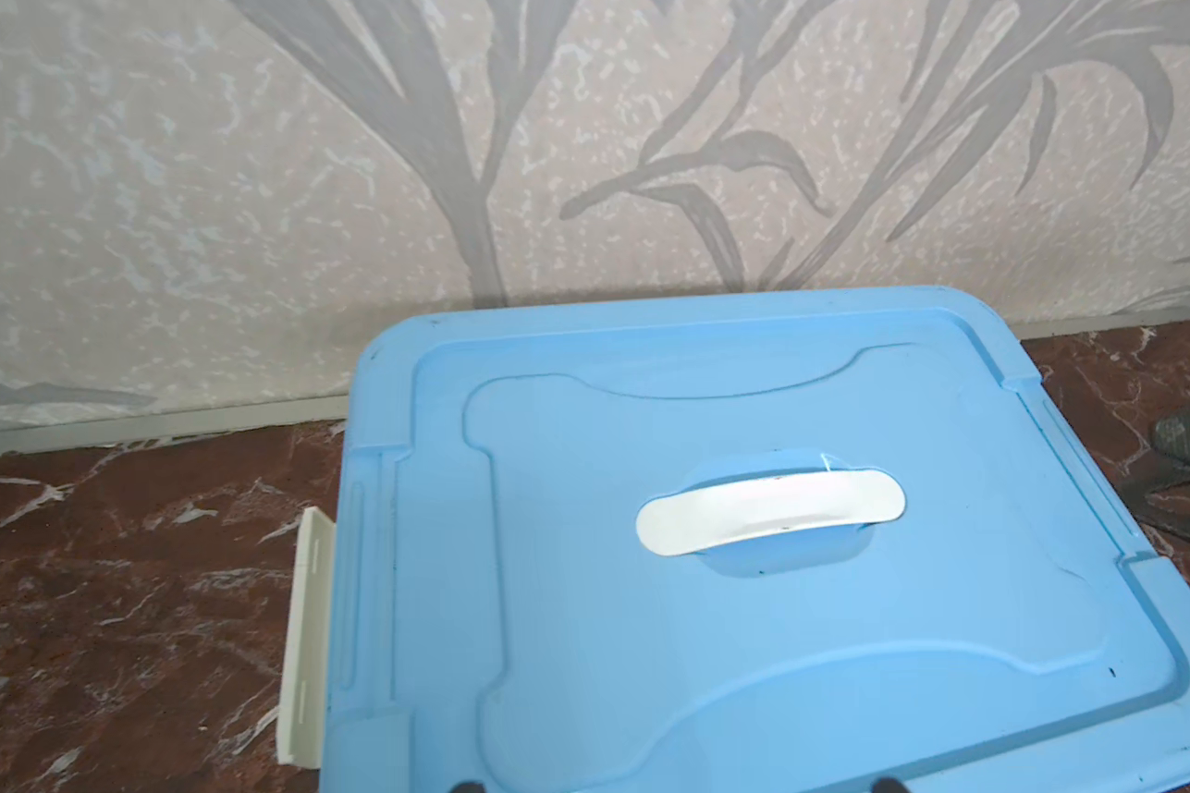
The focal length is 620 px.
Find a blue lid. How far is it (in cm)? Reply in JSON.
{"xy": [678, 707], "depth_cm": 20.6}
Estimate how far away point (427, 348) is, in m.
0.273
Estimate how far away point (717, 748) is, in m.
0.202
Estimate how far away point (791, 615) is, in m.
0.229
